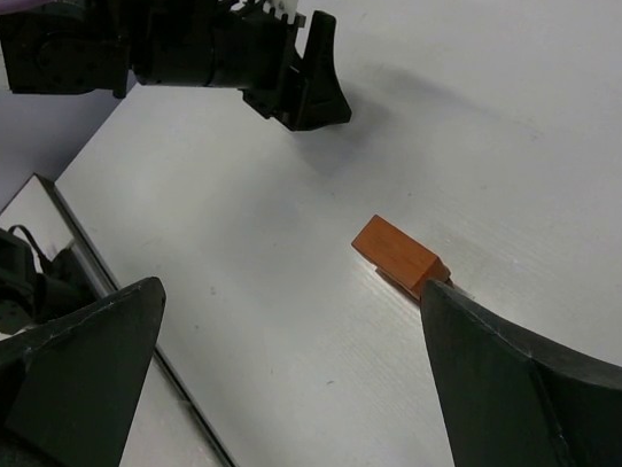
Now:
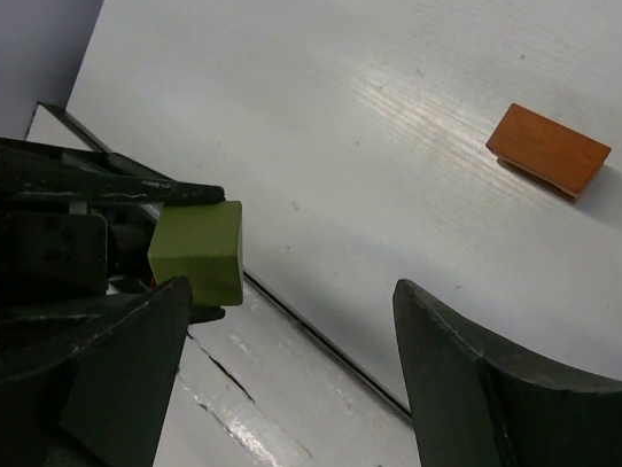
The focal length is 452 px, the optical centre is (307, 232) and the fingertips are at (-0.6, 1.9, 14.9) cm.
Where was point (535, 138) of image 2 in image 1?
[386, 242]
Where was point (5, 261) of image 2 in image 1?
out of view
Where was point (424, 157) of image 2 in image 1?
[323, 262]
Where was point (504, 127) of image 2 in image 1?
[366, 231]
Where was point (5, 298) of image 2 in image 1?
out of view
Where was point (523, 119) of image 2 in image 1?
[380, 227]
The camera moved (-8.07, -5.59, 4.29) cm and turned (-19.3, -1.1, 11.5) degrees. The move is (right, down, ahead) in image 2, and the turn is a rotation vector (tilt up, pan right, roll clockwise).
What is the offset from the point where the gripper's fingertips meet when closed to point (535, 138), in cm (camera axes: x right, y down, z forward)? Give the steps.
In image 1: (386, 242)
Lens distortion: small
With the camera's turn undone = (386, 242) rotated by (19.3, 1.1, -11.5) degrees = (384, 67)
Disparity in x = 384 - 535 = -151 px
Pixels from centre = 384 - 307 = 77 px
Depth = (focal length × move right - pixels from centre × move ahead) / disparity = (452 × (-8.07) - 77 × 4.29) / (-151) = (-3647.64 - 330.33) / (-151) = -3977.97 / (-151) = 26.3 cm
Right of the camera ≈ 13.4 cm
Down from the camera ≈ -5.5 cm
From the fingertips = (right, down, depth) - fingertips = (13.4, -5.5, 26.3) - (-0.6, 1.9, 14.9) = (14.0, -7.4, 11.4) cm
Between the fingers? no
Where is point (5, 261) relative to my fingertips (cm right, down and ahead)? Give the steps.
In image 1: out of view, so can't triangulate
Depth by eye ≈ 18.0 cm
Right of the camera ≈ -12.2 cm
Down from the camera ≈ 1.2 cm
From the fingertips = (right, down, depth) - fingertips = (-12.2, 1.2, 18.0) - (-0.6, 1.9, 14.9) = (-11.6, -0.7, 3.1) cm
Between the fingers? no
